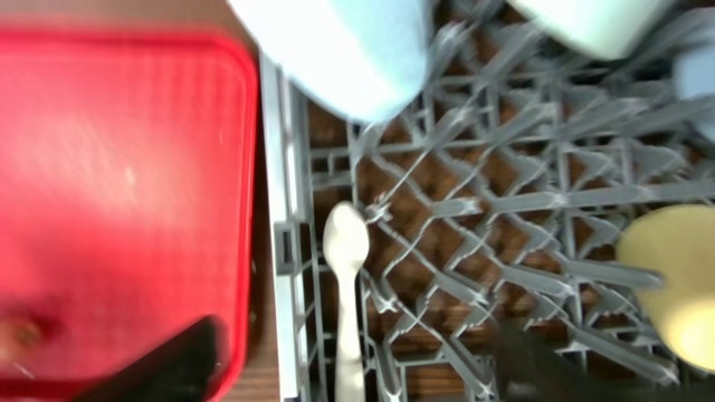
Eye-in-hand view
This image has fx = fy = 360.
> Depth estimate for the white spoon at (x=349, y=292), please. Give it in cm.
26.9 cm
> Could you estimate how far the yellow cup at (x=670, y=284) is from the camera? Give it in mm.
209 mm
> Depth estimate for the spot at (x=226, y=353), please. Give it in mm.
290 mm
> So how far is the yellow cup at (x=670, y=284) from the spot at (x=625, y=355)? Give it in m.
0.059 m
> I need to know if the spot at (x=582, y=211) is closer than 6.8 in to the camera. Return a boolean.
False
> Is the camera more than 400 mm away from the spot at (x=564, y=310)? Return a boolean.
False
